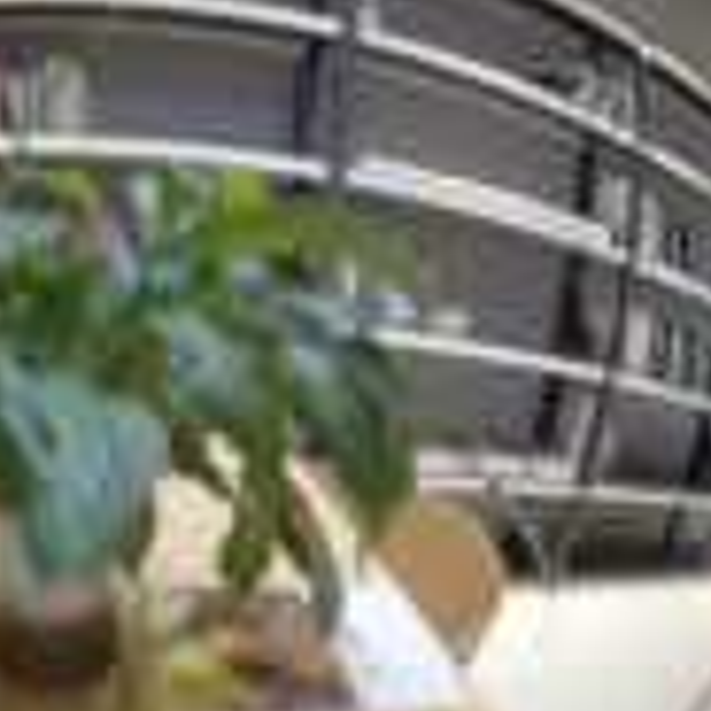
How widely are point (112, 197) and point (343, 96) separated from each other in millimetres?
680

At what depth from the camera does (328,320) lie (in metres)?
0.290

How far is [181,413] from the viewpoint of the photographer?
0.330 meters

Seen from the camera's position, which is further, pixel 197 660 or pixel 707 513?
pixel 707 513

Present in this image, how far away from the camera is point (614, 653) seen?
198.6 cm

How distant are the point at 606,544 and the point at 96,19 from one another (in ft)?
9.044

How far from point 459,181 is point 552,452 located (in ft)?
3.551

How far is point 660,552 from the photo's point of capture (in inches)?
113.97

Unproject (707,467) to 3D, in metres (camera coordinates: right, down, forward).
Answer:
(1.711, 0.387, 2.876)

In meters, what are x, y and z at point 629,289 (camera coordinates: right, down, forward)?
(0.933, -0.271, 2.141)

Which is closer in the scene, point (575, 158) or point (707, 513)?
point (575, 158)

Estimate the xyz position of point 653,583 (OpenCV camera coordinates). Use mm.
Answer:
(1331, 851, 2594)

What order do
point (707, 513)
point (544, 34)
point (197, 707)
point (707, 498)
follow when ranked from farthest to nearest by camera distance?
point (707, 513), point (707, 498), point (544, 34), point (197, 707)

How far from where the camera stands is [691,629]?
88.75 inches

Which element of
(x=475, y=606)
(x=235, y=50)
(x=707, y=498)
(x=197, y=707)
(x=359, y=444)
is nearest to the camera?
(x=359, y=444)

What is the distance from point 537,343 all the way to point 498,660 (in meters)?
1.114

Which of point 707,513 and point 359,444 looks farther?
point 707,513

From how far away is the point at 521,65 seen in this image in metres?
2.160

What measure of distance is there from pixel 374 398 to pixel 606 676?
197.7cm

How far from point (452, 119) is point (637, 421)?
4.775 feet

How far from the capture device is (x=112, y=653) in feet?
1.329

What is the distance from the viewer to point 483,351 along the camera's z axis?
2031mm

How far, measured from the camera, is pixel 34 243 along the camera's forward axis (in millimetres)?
286
